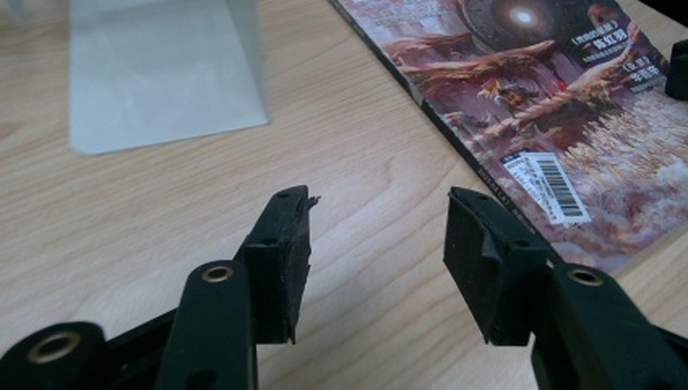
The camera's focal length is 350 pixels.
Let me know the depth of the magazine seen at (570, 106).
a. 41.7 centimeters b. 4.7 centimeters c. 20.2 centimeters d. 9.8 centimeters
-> c
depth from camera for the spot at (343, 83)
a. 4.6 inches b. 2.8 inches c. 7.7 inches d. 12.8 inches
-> c
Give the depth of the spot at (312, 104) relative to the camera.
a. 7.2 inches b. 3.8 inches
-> a
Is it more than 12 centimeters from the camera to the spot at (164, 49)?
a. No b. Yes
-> b
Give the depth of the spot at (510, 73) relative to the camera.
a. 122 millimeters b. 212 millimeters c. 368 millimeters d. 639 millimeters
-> b
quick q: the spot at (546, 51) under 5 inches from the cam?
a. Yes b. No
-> b
